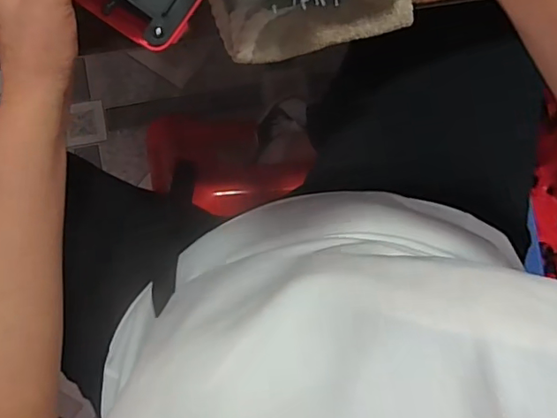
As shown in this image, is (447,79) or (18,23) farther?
(447,79)

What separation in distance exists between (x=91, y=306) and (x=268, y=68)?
2.046ft

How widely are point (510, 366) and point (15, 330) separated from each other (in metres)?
0.25

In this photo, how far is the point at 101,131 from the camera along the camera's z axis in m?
1.02

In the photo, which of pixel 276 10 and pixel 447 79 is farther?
pixel 447 79

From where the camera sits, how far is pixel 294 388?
207mm

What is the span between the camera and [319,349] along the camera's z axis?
0.22 metres

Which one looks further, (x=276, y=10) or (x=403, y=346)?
(x=276, y=10)

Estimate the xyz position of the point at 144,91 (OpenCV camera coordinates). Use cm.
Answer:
(-27.3, -23.9, 101.2)

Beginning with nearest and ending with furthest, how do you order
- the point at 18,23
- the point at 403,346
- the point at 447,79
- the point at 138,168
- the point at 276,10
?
the point at 403,346 → the point at 18,23 → the point at 276,10 → the point at 447,79 → the point at 138,168

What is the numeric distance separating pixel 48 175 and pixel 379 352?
0.691ft

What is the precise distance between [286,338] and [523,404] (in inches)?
3.16

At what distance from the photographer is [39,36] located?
272 mm

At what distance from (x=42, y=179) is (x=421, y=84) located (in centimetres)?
32.9

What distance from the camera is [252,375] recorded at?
8.32 inches

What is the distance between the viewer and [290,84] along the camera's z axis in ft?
3.39

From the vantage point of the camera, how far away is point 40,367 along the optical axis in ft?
1.04

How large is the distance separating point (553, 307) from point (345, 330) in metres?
0.07

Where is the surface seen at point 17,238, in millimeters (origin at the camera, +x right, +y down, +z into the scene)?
(-152, 16, 296)

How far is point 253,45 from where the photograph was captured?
37.0 centimetres

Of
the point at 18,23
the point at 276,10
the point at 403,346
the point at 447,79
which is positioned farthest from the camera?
the point at 447,79

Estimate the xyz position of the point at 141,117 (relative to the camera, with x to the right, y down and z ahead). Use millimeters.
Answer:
(-282, -188, 1030)

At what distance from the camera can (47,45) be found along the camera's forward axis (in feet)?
0.91
